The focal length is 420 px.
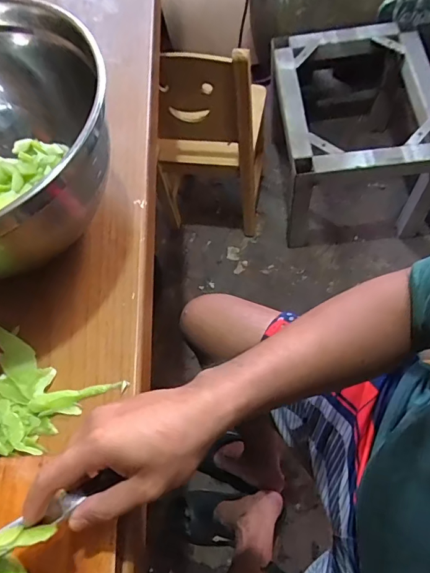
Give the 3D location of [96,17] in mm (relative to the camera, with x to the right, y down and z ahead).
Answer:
(-195, -440, 743)

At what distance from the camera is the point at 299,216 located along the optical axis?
1337mm

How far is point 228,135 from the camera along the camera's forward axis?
108.2cm

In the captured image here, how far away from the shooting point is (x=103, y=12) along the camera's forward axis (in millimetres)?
754

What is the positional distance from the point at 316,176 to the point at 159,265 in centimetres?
57.3

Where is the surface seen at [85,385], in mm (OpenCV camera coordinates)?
(-133, 103, 434)

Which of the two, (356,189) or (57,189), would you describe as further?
(356,189)

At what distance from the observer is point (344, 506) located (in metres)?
0.506

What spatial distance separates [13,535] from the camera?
0.297m

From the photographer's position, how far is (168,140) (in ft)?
3.676

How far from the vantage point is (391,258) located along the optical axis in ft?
4.444

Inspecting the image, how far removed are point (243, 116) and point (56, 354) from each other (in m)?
0.783

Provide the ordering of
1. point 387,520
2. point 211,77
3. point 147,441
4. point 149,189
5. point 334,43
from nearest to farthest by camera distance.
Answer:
1. point 147,441
2. point 387,520
3. point 149,189
4. point 211,77
5. point 334,43

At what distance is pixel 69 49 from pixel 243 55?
1.727ft

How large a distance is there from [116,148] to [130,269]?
0.208 meters

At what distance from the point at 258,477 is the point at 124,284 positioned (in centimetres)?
69.9

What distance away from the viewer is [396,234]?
4.458ft

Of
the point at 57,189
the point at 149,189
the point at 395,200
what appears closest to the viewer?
the point at 57,189

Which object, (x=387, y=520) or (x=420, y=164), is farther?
(x=420, y=164)

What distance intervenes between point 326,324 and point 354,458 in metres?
0.240

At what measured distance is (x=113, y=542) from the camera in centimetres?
34.3

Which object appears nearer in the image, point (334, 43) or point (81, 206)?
point (81, 206)

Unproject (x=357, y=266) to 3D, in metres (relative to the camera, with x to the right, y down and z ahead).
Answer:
(0.451, -0.061, 1.344)
